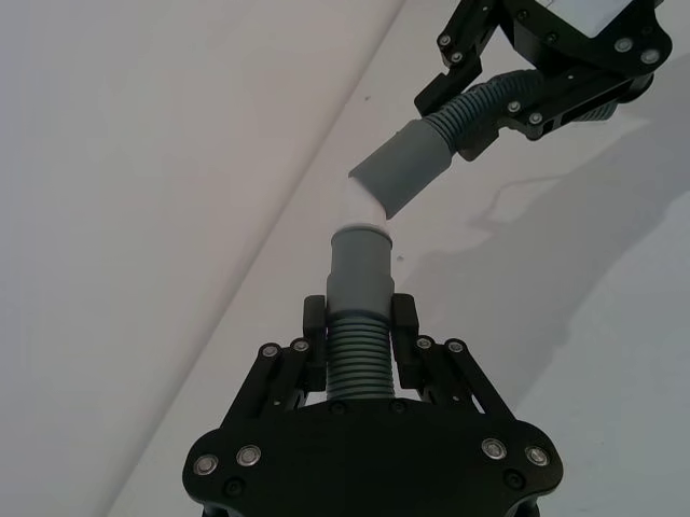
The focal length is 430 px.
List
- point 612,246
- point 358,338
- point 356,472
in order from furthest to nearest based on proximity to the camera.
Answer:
point 612,246 > point 358,338 > point 356,472

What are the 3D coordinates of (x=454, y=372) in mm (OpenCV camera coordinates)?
(35, 39, 139)

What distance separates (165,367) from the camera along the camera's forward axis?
1.440 feet

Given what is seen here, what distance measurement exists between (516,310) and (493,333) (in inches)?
0.83

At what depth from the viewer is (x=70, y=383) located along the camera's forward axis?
37.4 cm

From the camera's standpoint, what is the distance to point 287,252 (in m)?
0.452

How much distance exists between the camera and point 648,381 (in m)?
0.211

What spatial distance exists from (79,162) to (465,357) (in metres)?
0.348

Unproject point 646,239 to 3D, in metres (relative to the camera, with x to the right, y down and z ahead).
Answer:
(0.180, -0.007, 0.253)

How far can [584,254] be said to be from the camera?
26.9 cm

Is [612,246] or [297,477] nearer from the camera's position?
[297,477]

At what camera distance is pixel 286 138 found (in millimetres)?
515

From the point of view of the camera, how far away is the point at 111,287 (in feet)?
1.253

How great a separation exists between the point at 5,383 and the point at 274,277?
9.33 inches

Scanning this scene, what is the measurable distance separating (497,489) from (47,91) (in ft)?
1.293

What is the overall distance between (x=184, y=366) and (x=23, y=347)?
149 mm

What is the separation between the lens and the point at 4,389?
33.7cm

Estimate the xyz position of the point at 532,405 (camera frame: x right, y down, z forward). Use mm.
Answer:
(103, 85, 235)

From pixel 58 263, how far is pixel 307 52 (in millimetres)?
360

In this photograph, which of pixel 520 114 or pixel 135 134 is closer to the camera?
pixel 520 114

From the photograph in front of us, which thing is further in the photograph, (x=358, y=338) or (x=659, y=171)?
(x=659, y=171)

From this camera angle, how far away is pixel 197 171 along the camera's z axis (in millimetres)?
435

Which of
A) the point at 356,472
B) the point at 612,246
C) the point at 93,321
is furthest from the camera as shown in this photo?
the point at 93,321
